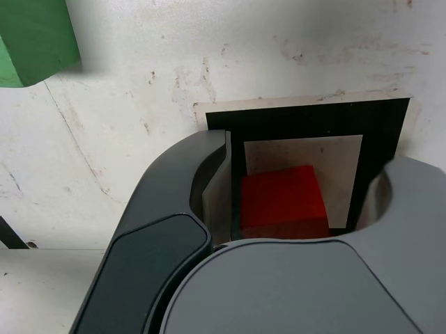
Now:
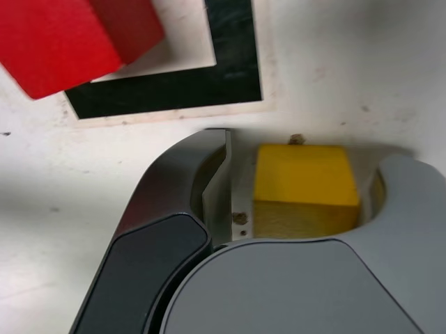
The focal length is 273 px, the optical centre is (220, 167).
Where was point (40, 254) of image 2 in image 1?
hidden
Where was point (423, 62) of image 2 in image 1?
out of view
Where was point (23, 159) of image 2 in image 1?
hidden
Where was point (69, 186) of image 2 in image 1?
hidden
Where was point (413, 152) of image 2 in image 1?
out of view
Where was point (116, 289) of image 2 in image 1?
on the gripper
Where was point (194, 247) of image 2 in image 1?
on the gripper
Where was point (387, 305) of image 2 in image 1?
on the gripper
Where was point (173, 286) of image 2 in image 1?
on the gripper
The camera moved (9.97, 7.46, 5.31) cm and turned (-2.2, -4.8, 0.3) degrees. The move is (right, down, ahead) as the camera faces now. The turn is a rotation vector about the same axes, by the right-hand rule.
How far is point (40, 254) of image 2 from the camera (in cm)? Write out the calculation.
In image 1: hidden, so can't triangulate
Estimated depth: about 24.8 cm
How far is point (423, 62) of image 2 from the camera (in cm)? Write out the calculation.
In image 1: out of view, so can't triangulate
Estimated depth: about 10.1 cm
